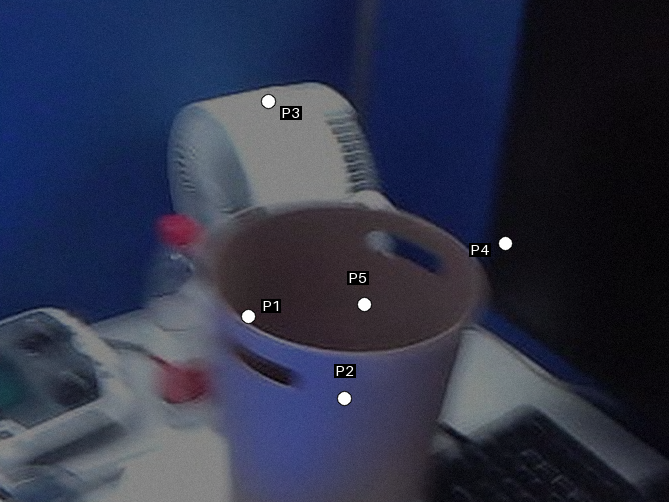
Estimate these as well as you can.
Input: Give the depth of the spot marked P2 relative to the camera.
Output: 58.8 cm
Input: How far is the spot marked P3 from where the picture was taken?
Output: 93.8 cm
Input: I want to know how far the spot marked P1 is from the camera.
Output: 72.5 cm
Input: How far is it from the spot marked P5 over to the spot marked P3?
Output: 27.6 cm
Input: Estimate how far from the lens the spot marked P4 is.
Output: 80.1 cm
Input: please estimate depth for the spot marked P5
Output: 76.9 cm
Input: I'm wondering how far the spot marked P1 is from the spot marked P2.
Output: 16.2 cm
